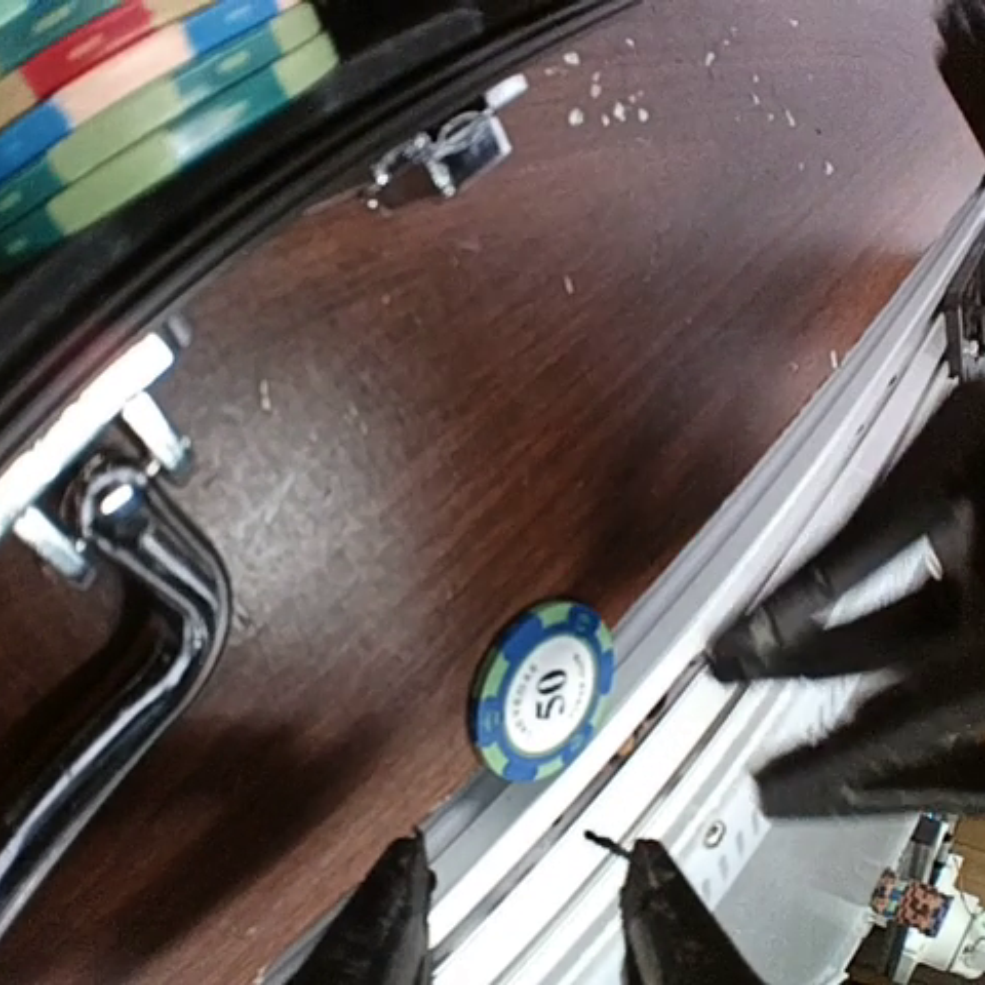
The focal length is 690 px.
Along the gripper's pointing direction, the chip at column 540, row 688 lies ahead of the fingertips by 48 mm.
